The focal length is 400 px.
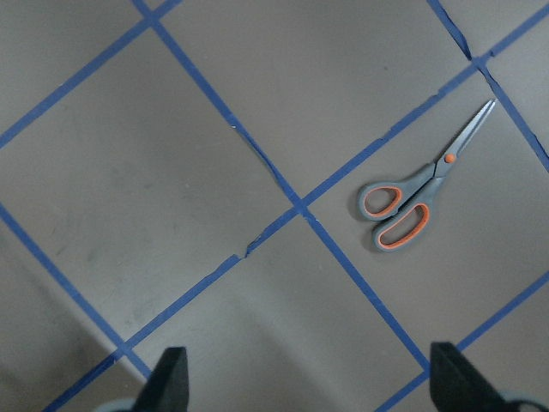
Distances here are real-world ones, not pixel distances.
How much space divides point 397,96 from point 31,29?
370 millimetres

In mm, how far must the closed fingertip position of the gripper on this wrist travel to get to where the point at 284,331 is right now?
280

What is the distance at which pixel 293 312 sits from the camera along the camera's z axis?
42.9 cm

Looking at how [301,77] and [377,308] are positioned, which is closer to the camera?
[301,77]

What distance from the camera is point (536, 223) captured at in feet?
1.433

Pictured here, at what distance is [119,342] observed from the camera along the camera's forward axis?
1.376 feet

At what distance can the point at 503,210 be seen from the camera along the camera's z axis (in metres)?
0.433

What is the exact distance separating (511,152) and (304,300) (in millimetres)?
274

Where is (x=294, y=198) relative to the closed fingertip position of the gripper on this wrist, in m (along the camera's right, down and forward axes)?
(0.007, -0.067, 0.257)

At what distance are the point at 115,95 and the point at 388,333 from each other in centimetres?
38.0

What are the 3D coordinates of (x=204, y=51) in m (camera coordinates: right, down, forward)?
(-0.071, -0.156, 0.398)

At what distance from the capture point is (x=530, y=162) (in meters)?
0.430

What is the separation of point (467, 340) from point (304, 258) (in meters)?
0.206

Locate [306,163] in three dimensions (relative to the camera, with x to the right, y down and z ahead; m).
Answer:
(0.032, -0.046, 0.414)

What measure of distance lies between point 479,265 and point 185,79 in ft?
1.213

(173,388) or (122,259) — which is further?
(122,259)

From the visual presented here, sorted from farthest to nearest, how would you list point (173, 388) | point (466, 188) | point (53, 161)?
point (466, 188), point (53, 161), point (173, 388)

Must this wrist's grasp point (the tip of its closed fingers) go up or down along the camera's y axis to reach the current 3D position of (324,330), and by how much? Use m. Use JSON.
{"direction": "down", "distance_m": 0.075}

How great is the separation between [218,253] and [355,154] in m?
0.177

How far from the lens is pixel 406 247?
43.0 cm

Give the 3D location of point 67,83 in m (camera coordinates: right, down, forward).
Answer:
(-0.206, -0.122, 0.392)

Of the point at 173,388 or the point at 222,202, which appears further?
the point at 222,202

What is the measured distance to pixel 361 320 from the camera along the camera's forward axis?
0.434m

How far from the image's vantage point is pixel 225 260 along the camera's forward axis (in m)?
0.418

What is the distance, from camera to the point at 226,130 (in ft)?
1.332

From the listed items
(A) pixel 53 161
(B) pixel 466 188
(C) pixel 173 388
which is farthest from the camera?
(B) pixel 466 188

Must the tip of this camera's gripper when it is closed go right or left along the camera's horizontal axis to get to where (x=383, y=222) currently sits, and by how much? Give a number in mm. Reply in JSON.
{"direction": "right", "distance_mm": 102}
